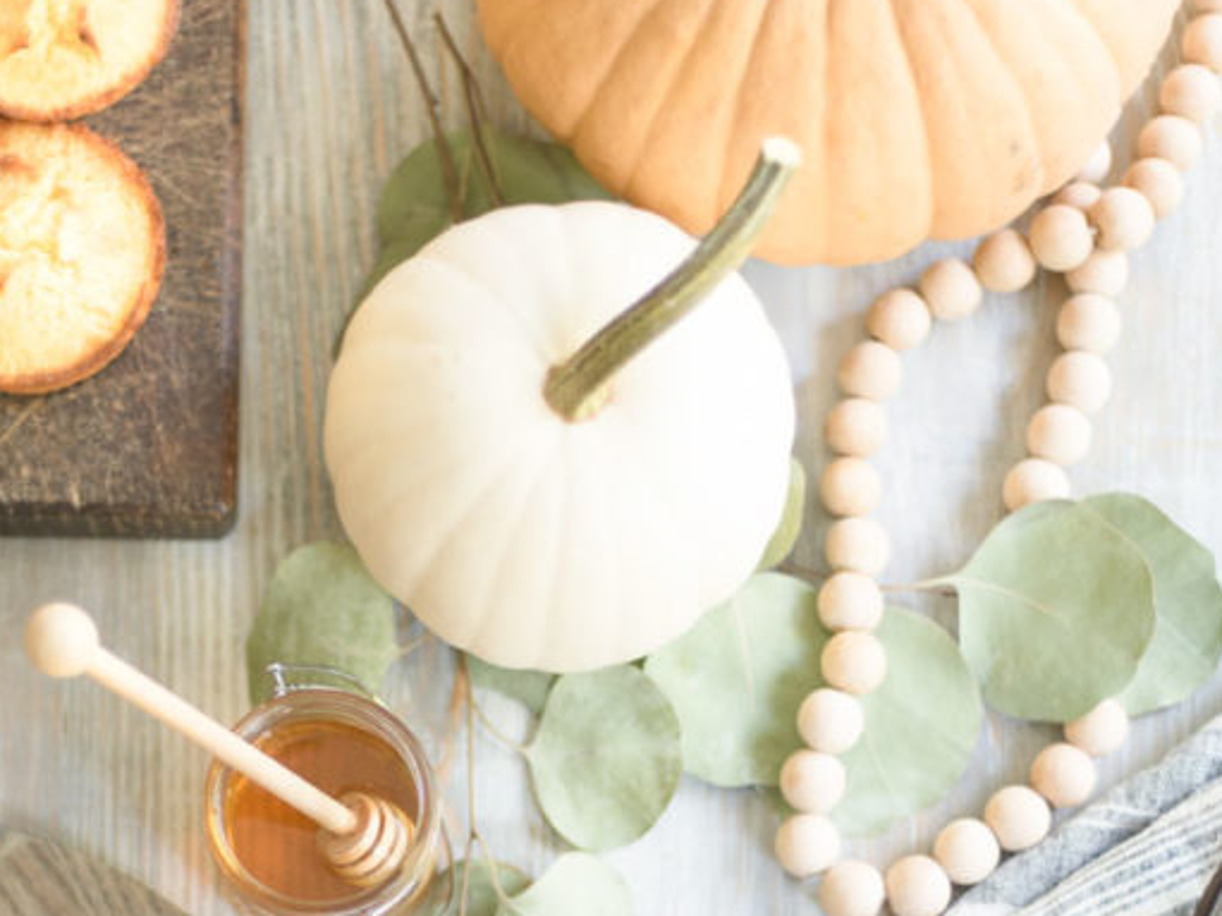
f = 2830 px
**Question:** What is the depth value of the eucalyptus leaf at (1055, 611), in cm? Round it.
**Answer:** Roughly 90 centimeters.

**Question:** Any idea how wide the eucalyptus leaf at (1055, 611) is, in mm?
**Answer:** About 65 millimeters across.

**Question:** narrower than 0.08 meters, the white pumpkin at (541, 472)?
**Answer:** no

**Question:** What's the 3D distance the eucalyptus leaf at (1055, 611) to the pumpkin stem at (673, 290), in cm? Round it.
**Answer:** Straight line: 23 centimeters.

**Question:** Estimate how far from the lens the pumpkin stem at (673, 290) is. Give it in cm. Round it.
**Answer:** Around 72 centimeters.

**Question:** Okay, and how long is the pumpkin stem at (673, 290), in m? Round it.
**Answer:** I'd put the pumpkin stem at (673, 290) at 0.09 meters.

